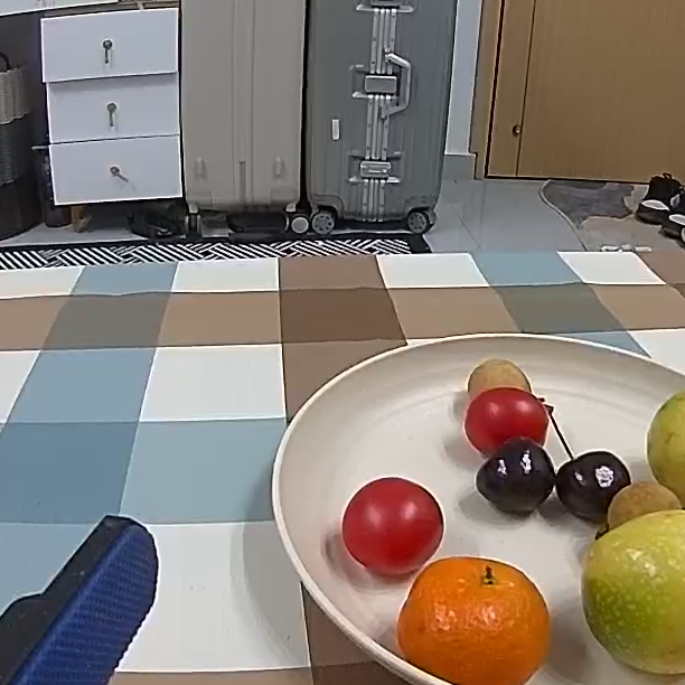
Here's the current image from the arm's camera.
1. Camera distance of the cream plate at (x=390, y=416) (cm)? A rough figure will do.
31
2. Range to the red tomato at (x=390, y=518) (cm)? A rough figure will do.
24
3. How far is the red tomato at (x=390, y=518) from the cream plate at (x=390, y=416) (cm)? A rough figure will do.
8
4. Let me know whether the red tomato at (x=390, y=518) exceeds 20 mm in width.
Yes.
